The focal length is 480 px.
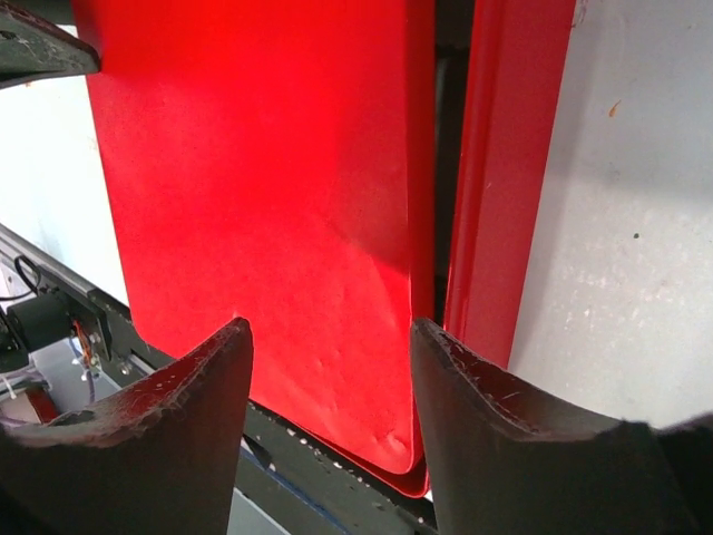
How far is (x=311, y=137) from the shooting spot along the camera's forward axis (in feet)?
0.511

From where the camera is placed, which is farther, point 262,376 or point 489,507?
point 262,376

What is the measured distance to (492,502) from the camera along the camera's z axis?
7.3 cm

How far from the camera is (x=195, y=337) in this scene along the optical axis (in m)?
0.246

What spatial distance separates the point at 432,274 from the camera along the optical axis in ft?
0.513

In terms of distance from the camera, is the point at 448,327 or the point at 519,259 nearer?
the point at 448,327

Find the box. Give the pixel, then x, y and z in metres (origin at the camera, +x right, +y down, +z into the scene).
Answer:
[513, 168], at (0.049, -0.031, 0.153)

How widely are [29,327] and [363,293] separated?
0.540m

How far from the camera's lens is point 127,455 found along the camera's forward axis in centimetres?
6.0

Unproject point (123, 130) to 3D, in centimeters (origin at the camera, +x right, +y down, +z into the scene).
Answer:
(-11.4, -6.6, 22.6)

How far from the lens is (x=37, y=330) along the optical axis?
1.789ft

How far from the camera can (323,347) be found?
18.6cm

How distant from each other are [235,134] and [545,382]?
0.551ft

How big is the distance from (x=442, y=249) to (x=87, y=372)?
639 mm

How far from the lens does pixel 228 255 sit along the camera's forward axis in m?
0.205

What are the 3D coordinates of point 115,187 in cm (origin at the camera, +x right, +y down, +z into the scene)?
(-12.9, -4.3, 24.8)

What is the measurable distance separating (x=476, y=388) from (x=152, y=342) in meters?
0.242
